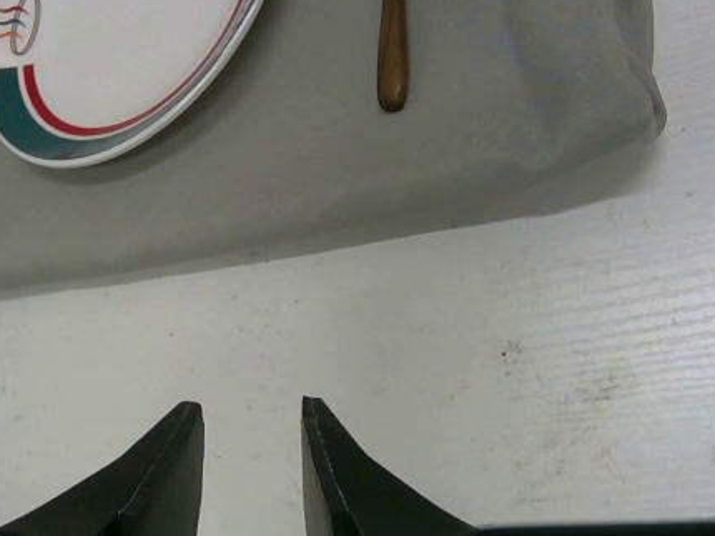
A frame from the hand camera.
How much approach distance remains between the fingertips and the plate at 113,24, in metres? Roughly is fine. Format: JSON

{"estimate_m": 0.26}

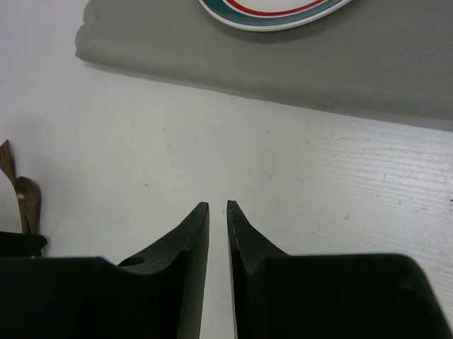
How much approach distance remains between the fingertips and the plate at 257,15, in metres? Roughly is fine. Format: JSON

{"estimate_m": 0.19}

